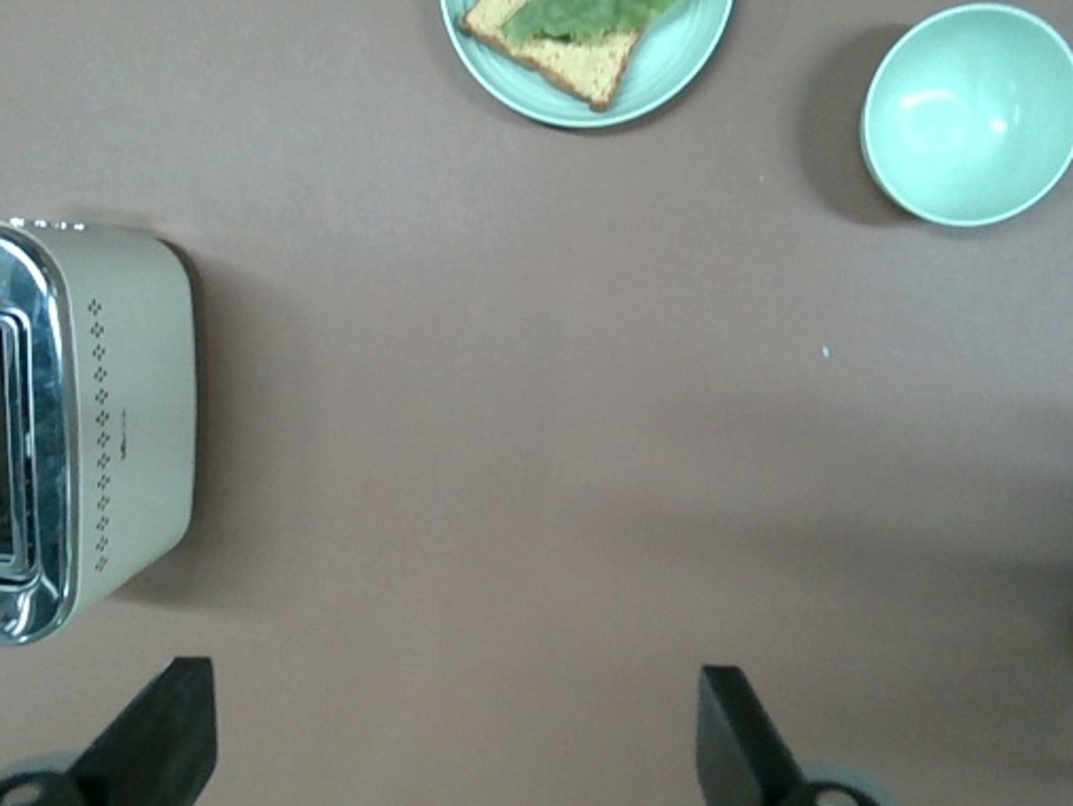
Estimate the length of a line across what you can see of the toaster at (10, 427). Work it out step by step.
Real span ≈ 24.9 cm
Edges: (10, 219), (10, 643)
Span in the image = 643 - 219 = 424 px
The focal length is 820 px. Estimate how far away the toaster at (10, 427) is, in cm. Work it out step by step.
Distance = focal length × real span / span in the image = 820 × 24.9 / 424 = 48.2 cm
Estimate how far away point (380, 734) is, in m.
0.667
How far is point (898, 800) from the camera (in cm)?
64.4
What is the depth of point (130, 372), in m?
0.517
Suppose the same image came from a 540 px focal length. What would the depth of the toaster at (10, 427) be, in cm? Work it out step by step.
Distance = focal length × real span / span in the image = 540 × 24.9 / 424 = 31.7 cm
